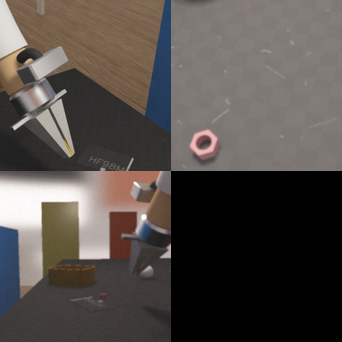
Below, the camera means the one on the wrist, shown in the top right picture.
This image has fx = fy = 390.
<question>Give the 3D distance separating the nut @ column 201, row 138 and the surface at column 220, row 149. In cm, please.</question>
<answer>1.2 cm</answer>
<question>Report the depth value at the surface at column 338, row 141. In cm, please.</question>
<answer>20.5 cm</answer>
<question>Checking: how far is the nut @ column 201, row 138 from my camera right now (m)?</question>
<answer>0.213 m</answer>
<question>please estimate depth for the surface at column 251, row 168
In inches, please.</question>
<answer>8.0 in</answer>
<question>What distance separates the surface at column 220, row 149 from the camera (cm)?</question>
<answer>21.2 cm</answer>
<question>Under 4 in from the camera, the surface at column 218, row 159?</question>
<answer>No</answer>
